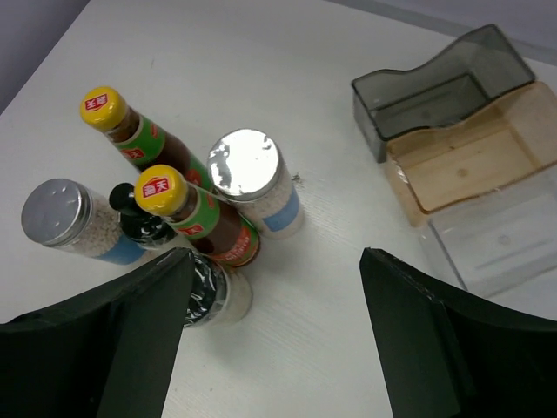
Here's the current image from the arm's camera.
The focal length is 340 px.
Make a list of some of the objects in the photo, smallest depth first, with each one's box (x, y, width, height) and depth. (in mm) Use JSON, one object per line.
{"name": "clear jar with silver lid", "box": [207, 129, 97, 110], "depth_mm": 258}
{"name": "sauce bottle with yellow cap", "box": [134, 165, 125, 101], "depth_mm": 271}
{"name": "clear jar with silver lid", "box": [21, 179, 135, 86], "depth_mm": 277}
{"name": "sauce bottle with yellow cap", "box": [80, 86, 134, 105], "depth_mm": 286}
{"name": "small black bottle", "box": [109, 183, 82, 67], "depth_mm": 300}
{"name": "clear plastic bin", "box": [420, 167, 137, 130], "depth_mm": 346}
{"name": "clear plastic bin", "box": [386, 82, 171, 144], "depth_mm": 375}
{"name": "clear plastic bin", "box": [352, 24, 183, 139], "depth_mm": 385}

